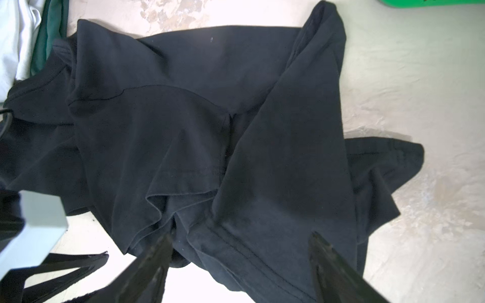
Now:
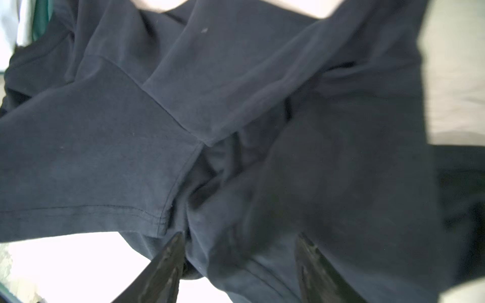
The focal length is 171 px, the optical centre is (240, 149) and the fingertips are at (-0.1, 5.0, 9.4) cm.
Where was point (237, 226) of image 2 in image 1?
[211, 205]
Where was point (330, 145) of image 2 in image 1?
[278, 141]
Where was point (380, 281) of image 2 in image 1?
[319, 230]
